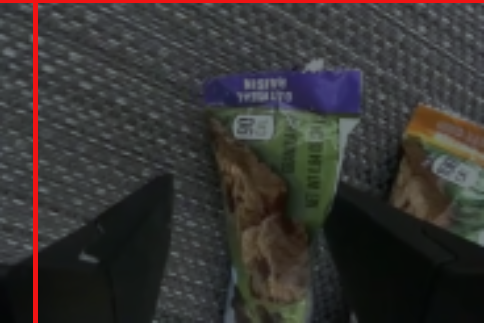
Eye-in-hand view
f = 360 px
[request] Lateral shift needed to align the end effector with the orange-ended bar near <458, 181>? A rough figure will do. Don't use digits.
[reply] six centimetres to the right
